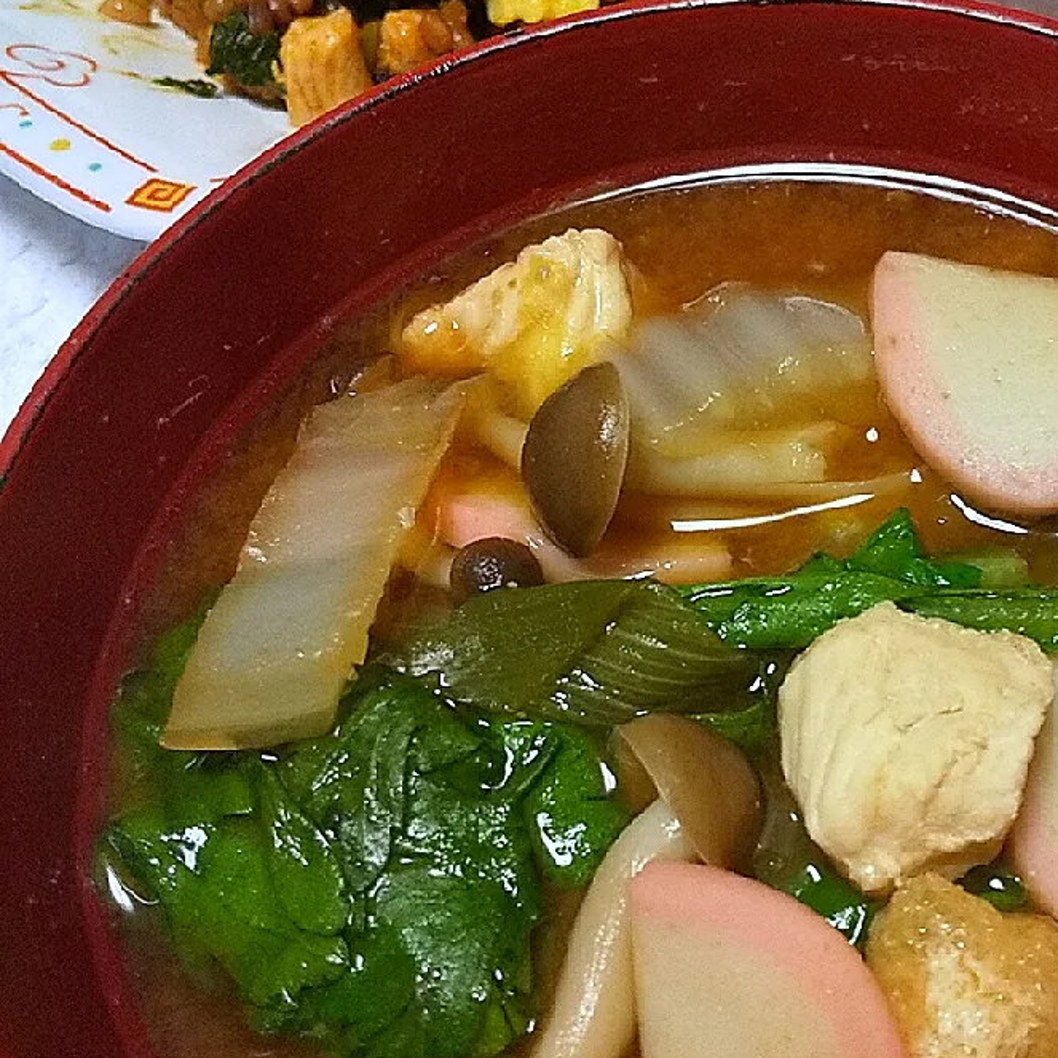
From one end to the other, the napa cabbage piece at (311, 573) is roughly 1.4 in.
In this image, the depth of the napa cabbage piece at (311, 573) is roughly 7.7 in.
